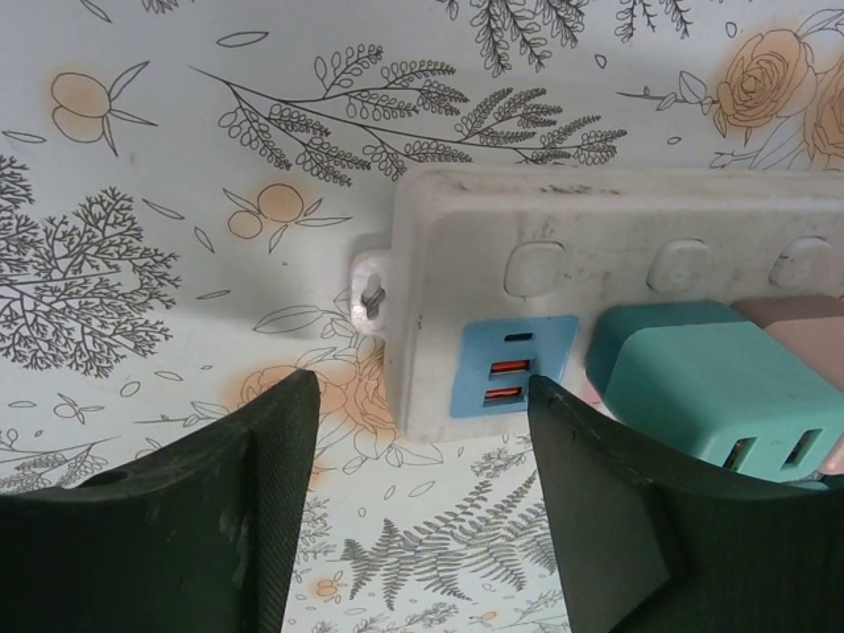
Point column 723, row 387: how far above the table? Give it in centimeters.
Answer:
6.6cm
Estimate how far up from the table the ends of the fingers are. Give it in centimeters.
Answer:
2.4cm
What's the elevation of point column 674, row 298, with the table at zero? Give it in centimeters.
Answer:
3.2cm
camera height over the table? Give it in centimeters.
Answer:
13.4cm
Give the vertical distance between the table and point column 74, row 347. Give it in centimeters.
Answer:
0.0cm
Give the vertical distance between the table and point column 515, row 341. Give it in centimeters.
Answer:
3.1cm
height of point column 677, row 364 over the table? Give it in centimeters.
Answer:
5.7cm
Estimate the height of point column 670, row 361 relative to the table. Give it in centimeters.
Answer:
5.6cm
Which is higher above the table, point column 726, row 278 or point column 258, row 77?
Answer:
Point column 726, row 278
